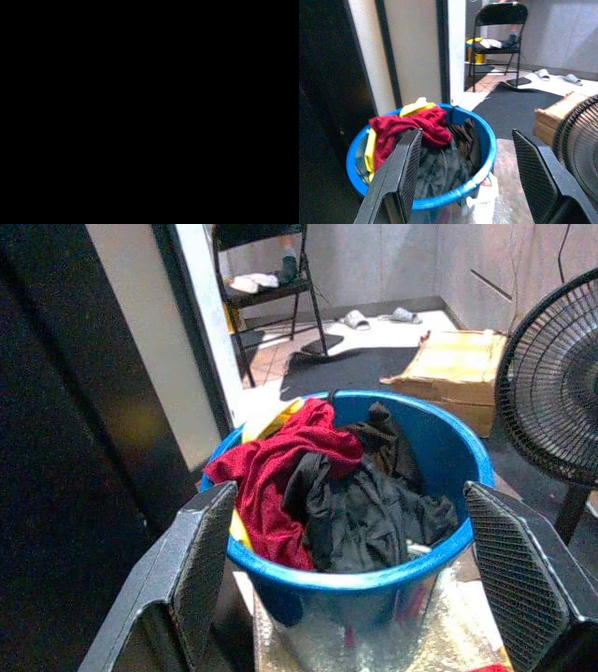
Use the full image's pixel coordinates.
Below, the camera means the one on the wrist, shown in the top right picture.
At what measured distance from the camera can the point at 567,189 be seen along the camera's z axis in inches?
2.58

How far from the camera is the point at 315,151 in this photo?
40.2cm

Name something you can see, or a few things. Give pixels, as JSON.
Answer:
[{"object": "folding chair", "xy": [497, 32]}]

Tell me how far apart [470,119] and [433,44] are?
721 mm

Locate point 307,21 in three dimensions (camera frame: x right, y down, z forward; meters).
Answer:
(-0.256, -0.161, 0.343)

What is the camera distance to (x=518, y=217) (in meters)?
0.747

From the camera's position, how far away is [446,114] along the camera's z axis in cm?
53.8

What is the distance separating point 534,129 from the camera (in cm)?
112.5

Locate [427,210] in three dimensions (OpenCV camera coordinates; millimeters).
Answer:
(-35, 163, 307)

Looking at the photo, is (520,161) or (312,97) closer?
(520,161)

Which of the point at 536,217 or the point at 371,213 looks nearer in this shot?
the point at 371,213

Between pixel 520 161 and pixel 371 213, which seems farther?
pixel 520 161

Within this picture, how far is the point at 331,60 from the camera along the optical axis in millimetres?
396

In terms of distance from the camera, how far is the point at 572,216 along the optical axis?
2.59 inches

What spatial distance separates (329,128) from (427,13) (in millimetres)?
800

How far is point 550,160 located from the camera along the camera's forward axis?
76mm

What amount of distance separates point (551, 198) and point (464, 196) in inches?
10.12

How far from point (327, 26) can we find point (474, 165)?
0.437m
